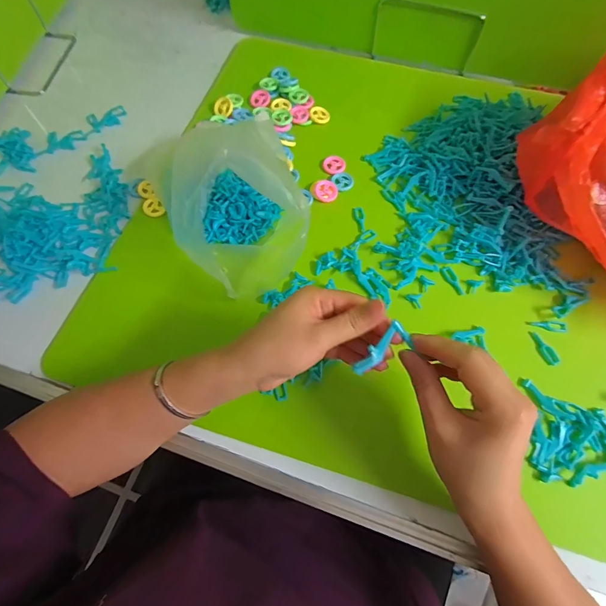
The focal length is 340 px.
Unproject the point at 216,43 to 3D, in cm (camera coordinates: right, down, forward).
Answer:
(-13.8, -41.3, 56.7)

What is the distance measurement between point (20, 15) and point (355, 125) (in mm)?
520

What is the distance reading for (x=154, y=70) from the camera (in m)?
0.565

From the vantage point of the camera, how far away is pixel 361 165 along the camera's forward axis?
46.7 centimetres

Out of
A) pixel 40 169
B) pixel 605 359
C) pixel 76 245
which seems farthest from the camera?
pixel 40 169

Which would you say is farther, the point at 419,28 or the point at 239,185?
the point at 419,28

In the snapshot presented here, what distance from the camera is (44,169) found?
0.466m

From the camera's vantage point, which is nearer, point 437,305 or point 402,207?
point 437,305

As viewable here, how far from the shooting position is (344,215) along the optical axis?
43.8 cm

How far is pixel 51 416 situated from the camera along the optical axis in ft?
0.905

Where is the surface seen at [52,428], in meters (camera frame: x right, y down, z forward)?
(-0.195, 0.098, 0.265)

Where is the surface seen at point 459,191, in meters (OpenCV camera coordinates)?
(0.198, -0.140, 0.433)

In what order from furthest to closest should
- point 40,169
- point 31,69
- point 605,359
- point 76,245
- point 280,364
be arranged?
point 31,69, point 40,169, point 76,245, point 605,359, point 280,364

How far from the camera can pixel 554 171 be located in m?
0.356

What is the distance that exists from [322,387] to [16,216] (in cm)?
41.4

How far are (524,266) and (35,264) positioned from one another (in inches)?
22.02

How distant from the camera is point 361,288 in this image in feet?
1.291

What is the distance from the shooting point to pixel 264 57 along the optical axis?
1.749 ft

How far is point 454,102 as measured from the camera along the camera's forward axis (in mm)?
496

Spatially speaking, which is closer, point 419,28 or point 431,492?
point 431,492

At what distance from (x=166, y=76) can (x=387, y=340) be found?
568 mm

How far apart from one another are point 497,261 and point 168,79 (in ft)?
1.847

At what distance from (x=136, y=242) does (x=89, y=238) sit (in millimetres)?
62
